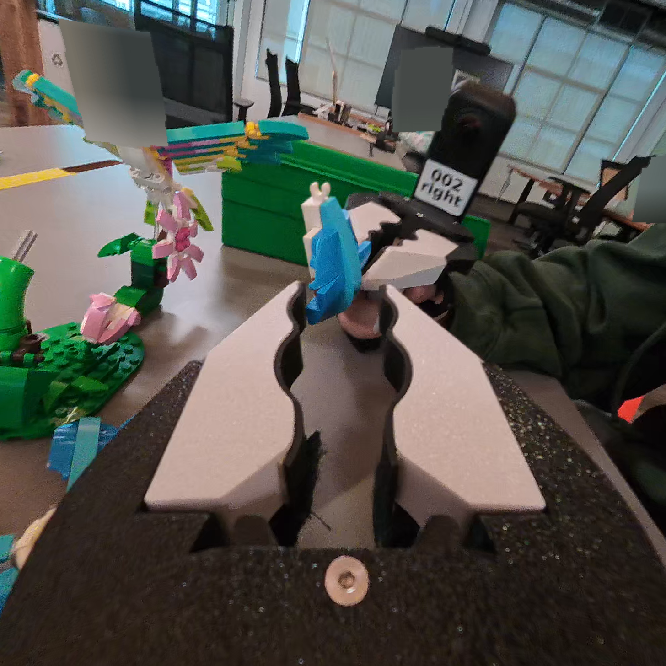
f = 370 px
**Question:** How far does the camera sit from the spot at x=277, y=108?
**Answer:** Depth: 3.201 m.

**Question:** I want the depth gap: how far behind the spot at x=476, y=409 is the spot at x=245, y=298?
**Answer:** The spot at x=245, y=298 sits 0.247 m further back.

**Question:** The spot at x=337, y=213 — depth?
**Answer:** Close to 0.131 m.

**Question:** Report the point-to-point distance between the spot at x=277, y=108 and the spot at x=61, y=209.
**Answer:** They're about 3.384 m apart.

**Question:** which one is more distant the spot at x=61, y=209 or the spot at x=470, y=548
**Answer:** That would be the spot at x=61, y=209.

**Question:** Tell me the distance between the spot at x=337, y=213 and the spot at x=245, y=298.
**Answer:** That's roughly 0.212 m.

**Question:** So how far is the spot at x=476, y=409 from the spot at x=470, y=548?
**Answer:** Around 0.027 m.

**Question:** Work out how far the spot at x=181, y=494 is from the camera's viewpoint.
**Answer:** About 0.066 m from the camera.

